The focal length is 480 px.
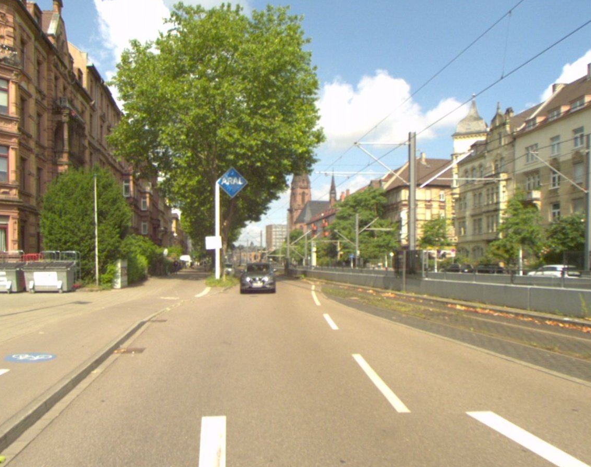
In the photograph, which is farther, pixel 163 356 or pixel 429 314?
pixel 429 314

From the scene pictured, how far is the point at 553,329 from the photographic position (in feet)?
37.7

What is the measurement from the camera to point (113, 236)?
903 inches

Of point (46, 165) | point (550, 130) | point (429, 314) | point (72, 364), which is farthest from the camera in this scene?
point (550, 130)

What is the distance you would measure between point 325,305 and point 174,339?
7874mm

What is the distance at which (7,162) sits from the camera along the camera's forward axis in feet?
76.4

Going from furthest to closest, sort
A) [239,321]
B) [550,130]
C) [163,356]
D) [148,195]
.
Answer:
[148,195]
[550,130]
[239,321]
[163,356]

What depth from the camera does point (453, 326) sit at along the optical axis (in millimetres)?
11628

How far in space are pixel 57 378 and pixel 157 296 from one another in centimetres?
1581

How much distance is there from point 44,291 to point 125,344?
1334 cm

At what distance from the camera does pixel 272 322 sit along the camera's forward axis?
1251 cm

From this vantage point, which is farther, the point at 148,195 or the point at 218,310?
the point at 148,195

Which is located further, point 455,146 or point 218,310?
point 455,146

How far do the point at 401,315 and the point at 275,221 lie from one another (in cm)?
4139

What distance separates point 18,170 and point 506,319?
24828mm

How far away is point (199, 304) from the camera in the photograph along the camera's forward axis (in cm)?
1821

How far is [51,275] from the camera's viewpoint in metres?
19.9

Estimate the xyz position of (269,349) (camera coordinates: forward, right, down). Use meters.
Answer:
(8.76, -0.54, 2.16)

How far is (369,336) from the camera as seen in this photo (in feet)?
33.6

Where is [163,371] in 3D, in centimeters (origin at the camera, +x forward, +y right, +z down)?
(716, -212, 218)

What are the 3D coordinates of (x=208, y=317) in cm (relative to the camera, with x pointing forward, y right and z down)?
(1420, -276, 258)

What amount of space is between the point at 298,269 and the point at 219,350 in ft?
129

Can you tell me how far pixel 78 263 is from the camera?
72.1ft
